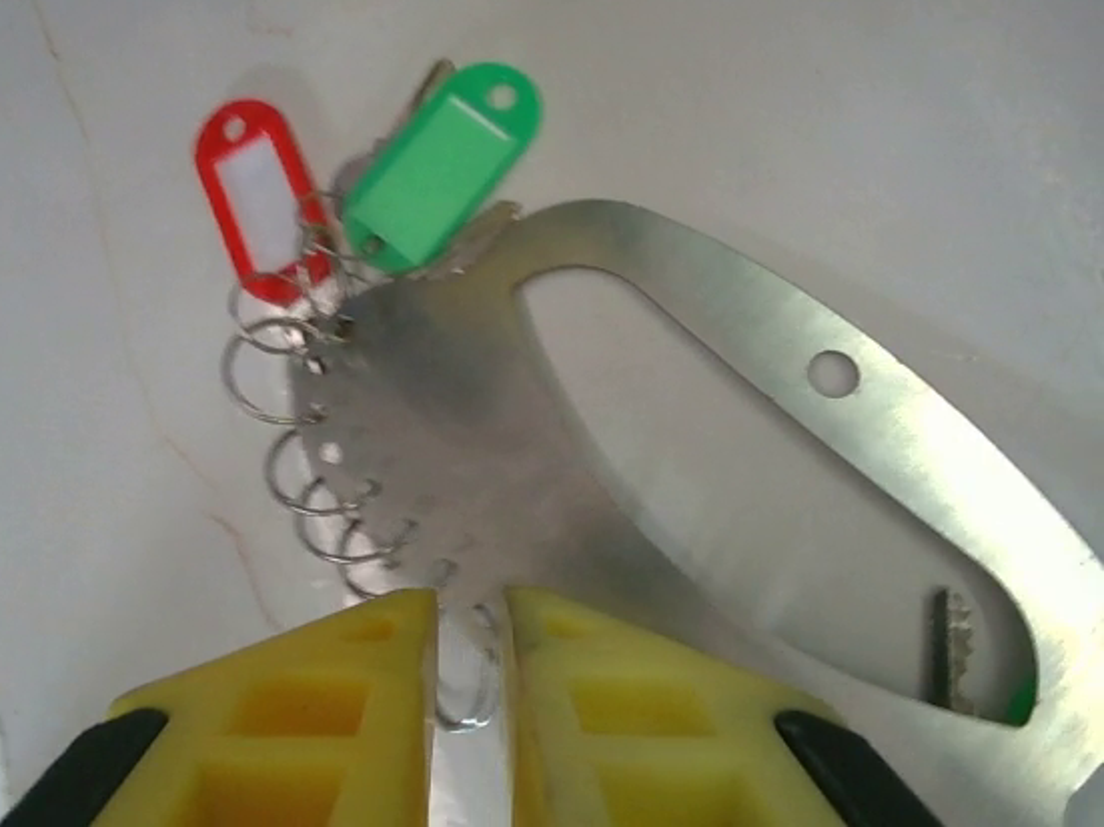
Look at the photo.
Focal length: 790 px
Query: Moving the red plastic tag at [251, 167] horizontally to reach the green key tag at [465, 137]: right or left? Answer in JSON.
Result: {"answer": "right"}
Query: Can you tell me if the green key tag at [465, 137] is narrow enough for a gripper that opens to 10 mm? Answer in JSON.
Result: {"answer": false}
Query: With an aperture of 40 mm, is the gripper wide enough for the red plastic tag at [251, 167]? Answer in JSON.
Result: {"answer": true}
